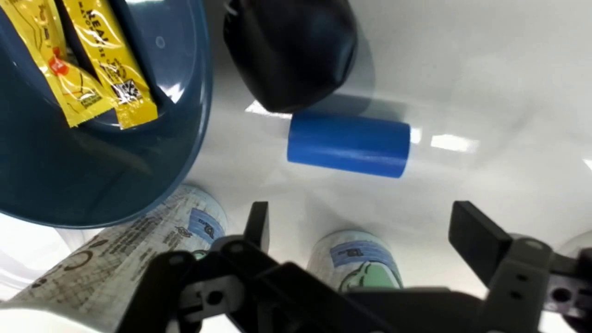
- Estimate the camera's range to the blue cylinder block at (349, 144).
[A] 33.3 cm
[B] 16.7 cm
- B
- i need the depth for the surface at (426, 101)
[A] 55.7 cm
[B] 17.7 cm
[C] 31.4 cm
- B
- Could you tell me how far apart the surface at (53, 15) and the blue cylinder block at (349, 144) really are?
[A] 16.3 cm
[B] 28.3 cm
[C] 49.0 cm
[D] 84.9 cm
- A
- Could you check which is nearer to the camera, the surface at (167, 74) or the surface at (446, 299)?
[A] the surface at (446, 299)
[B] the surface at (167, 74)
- A
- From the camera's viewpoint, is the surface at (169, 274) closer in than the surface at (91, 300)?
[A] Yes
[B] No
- A
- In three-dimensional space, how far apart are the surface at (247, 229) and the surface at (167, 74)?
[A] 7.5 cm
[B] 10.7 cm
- B
